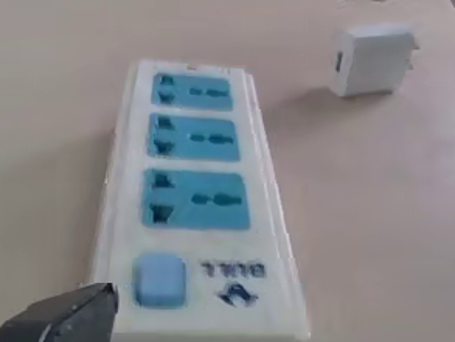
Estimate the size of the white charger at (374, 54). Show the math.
Physical span ≈ 3.7 cm
Endpoints: (374, 25), (374, 92)
Span in the image = 92 - 25 = 67 px
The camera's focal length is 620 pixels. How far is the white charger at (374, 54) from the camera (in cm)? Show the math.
Depth = focal length · physical span / span in the image = 620 · 3.7 / 67 = 34.2 cm
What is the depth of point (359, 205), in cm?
26.1
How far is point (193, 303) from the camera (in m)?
0.153
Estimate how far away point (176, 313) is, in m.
0.150
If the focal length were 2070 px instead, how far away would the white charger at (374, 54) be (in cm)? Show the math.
Depth = focal length · physical span / span in the image = 2070 · 3.7 / 67 = 114.3 cm
